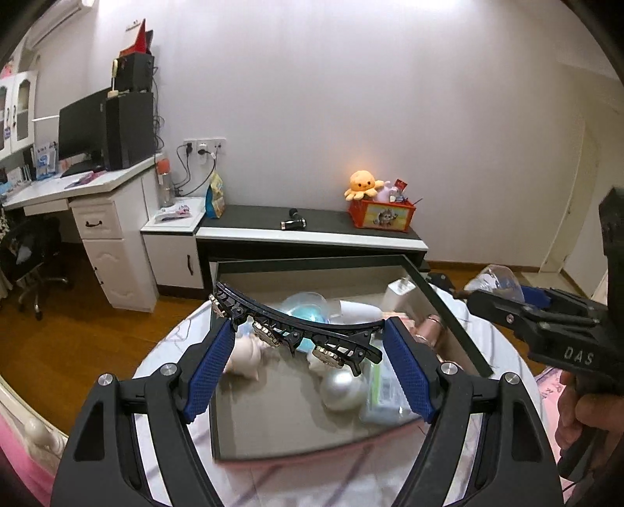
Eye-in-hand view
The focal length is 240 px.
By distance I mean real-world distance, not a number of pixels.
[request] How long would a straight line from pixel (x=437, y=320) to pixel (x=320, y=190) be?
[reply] about 1179 mm
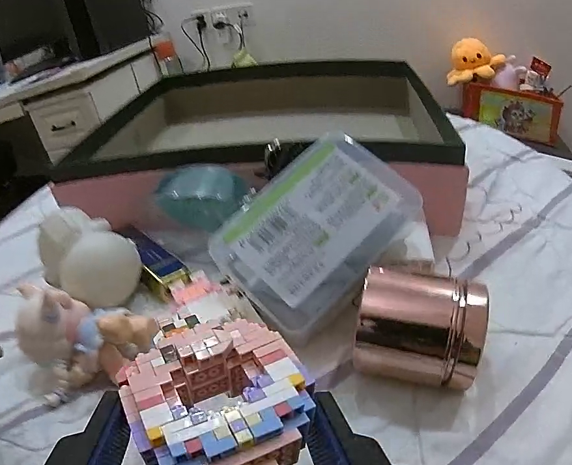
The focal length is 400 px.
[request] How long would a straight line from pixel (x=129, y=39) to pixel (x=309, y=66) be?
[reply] about 1180 mm
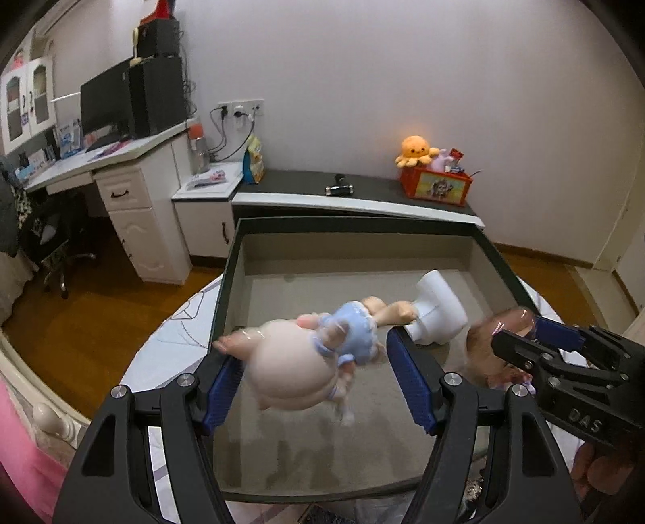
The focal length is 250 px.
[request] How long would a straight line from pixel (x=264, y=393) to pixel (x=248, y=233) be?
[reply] about 189 mm
